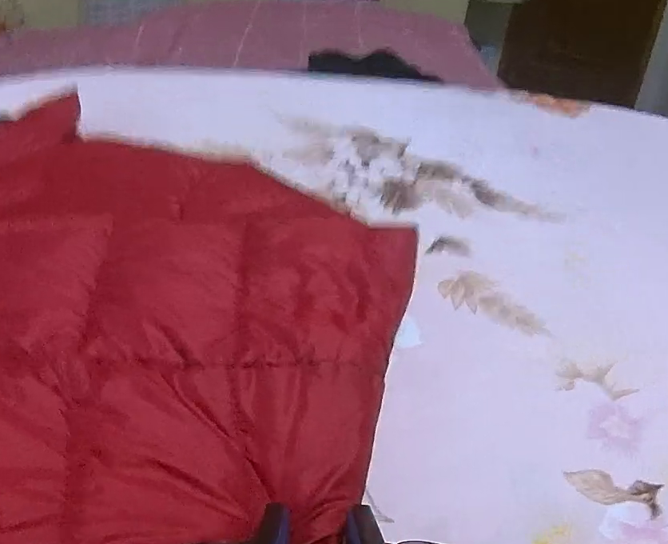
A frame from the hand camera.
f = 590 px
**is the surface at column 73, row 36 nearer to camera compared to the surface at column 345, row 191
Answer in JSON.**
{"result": false}

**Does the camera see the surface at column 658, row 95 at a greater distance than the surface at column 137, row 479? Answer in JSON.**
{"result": true}

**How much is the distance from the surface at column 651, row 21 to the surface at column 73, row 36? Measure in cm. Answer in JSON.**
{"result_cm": 296}

